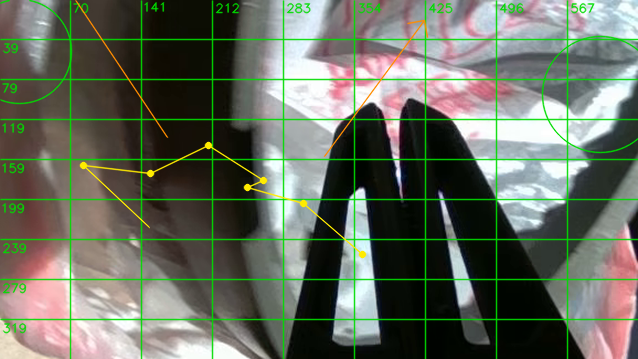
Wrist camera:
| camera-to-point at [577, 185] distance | 26.7 centimetres. |
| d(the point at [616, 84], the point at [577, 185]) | 4.1 centimetres. |
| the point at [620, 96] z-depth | 26.9 centimetres. |
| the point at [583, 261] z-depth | 26.6 centimetres. |
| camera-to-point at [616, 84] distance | 26.7 centimetres. |
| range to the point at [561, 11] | 25.2 centimetres. |
